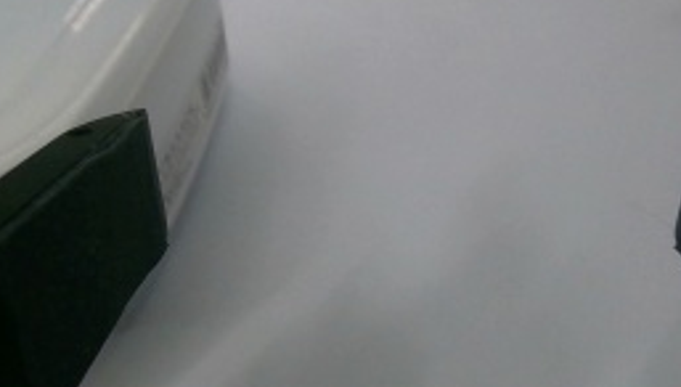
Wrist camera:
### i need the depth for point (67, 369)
The distance between the lens and point (67, 369) is 0.076 meters.

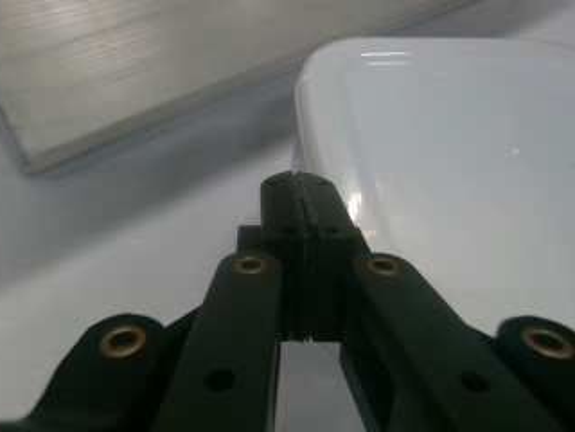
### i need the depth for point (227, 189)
The distance between the lens and point (227, 189) is 0.178 meters.

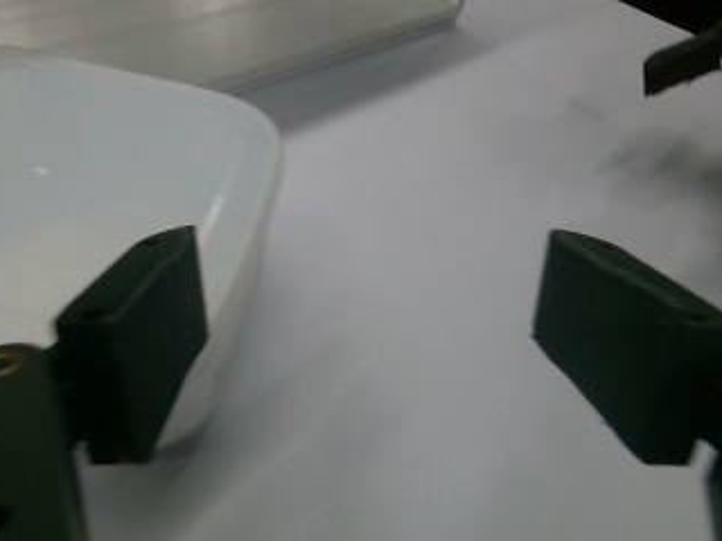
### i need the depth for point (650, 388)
The distance between the lens and point (650, 388) is 0.080 meters.

